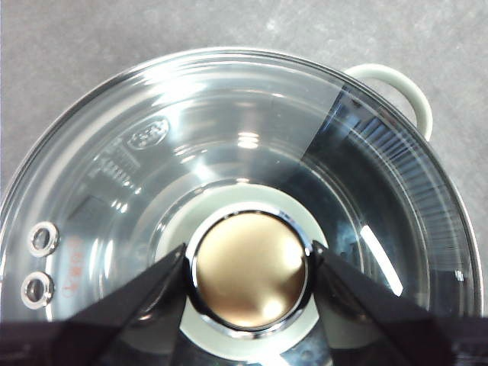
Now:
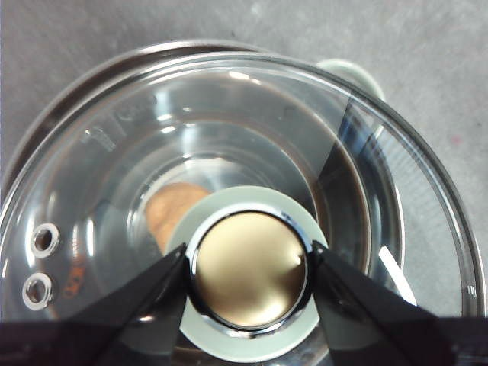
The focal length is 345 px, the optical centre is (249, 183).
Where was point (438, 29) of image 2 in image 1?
[472, 29]
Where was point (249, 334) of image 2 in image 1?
moved
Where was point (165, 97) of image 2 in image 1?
[175, 121]
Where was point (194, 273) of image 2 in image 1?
moved
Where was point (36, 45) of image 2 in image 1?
[49, 80]
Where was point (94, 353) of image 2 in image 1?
on the gripper
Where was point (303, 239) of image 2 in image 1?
moved
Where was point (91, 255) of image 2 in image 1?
hidden
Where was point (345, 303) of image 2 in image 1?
on the gripper
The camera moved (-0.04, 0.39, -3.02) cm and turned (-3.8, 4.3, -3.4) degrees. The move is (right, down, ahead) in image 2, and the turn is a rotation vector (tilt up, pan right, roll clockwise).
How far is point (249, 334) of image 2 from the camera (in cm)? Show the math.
Same point in image 1: it moved, so can't triangulate
Depth by eye: about 11.0 cm
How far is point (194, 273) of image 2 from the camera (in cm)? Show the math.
Same point in image 1: it moved, so can't triangulate
Depth by eye: about 11.2 cm
